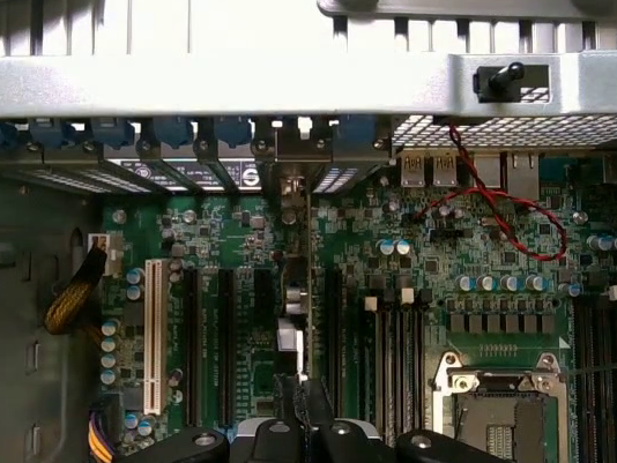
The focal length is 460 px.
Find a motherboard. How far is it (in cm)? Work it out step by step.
Position in the image: (435, 327)
Endpoints: (103, 317), (615, 321)
Span in the image = √((615 - 103)² + (321 - 317)²) = 512 px
True span ≈ 29.5 cm
Depth = focal length · true span / span in the image = 460 · 29.5 / 512 = 26.5 cm
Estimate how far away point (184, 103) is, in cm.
11.8
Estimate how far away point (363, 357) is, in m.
0.262
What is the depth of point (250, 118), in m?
0.151
